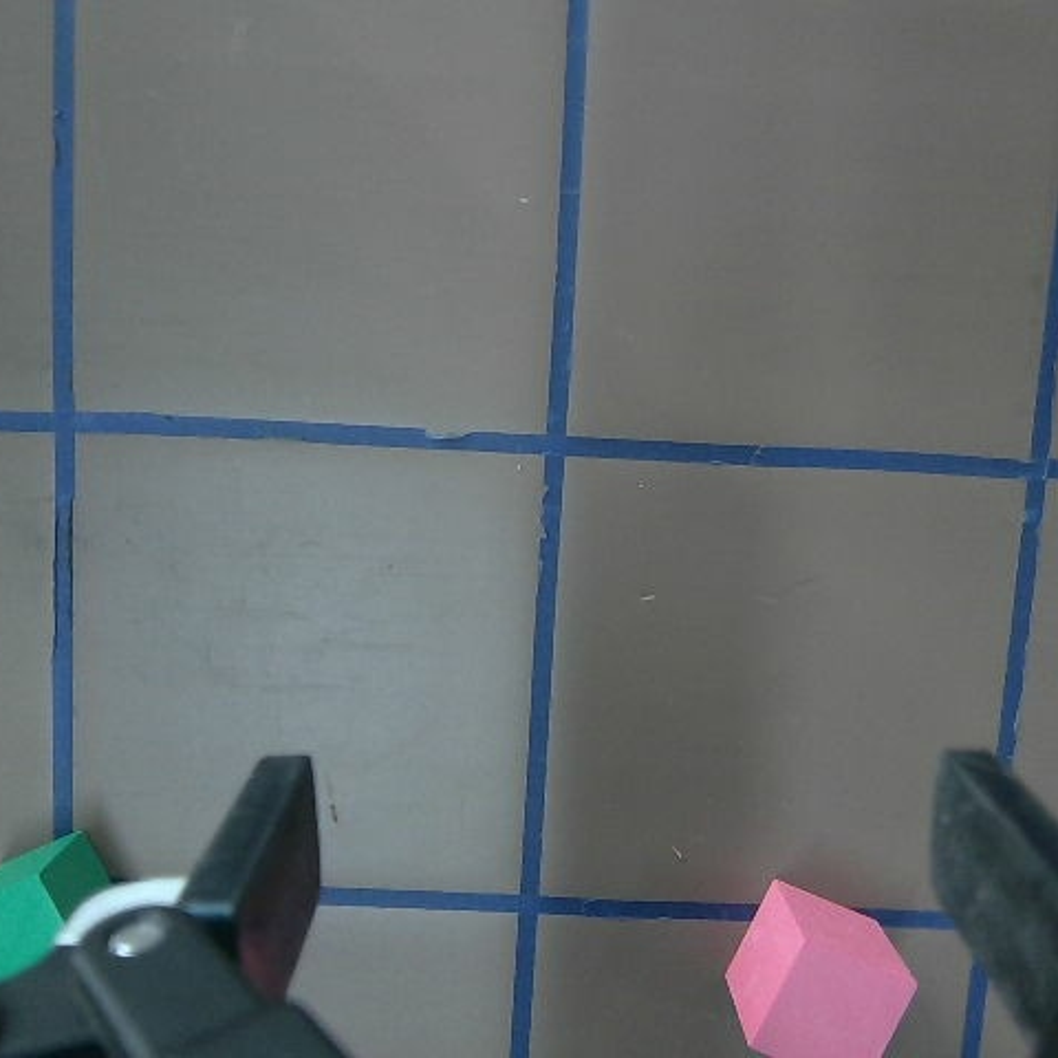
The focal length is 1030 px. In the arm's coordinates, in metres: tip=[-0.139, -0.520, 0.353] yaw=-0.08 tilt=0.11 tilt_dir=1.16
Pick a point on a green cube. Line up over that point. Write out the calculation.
Green cube: at (9, 920)
Spot straight below the gripper: (562, 534)
Gap right in the image ≈ -0.256 m
Gap up in the image ≈ -0.168 m
Image right, in the arm's axes = (cos(yaw), sin(yaw)) = (cos(-0.08), sin(-0.08)) = (0.997, -0.080)
Image up, in the arm's axes = (-sin(yaw), cos(yaw)) = (0.080, 0.997)
Move = gap right × image right + gap up × image up = -0.256 × (0.997, -0.080) + (-0.168) × (0.080, 0.997) = (-0.269, -0.147) m
Goal = tip + move = (-0.139, -0.520) + (-0.269, -0.147) = (-0.408, -0.667) m
Length of the move = √((-0.269)² + (-0.147)²) = 0.307 m
Lined up to begin with (within 0.02 m)? 0.307 ≥ 0.02, so no
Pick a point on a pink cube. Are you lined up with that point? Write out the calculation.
Pink cube: at (823, 986)
Spot straight below the gripper: (562, 534)
Gap right in the image ≈ 0.116 m
Gap up in the image ≈ -0.204 m
Image right, in the arm's axes = (cos(yaw), sin(yaw)) = (cos(-0.08), sin(-0.08)) = (0.997, -0.080)
Image up, in the arm's axes = (-sin(yaw), cos(yaw)) = (0.080, 0.997)
Move = gap right × image right + gap up × image up = 0.116 × (0.997, -0.080) + (-0.204) × (0.080, 0.997) = (0.099, -0.213) m
Goal = tip + move = (-0.139, -0.520) + (0.099, -0.213) = (-0.040, -0.733) m
Length of the move = √(0.099² + (-0.213)²) = 0.235 m
Lined up (within 0.02 m)? 0.235 ≥ 0.02, so no
